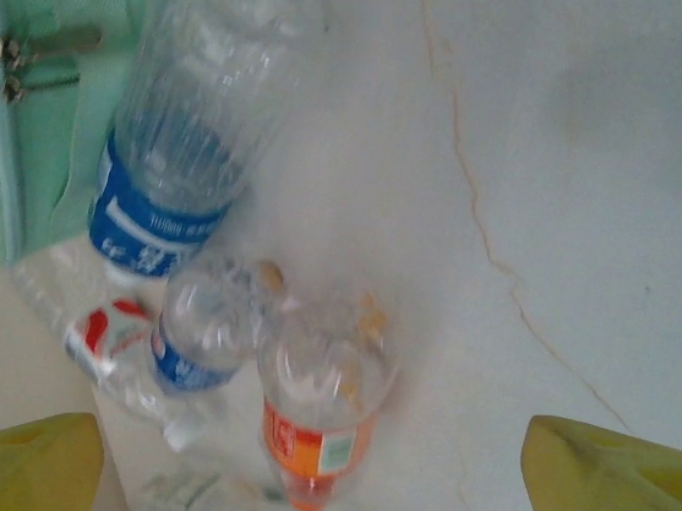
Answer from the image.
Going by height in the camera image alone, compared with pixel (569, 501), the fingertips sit higher.
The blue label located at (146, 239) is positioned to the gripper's left.
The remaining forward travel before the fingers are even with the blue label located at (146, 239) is 5.6 in.
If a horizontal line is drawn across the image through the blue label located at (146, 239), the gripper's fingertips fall below it.
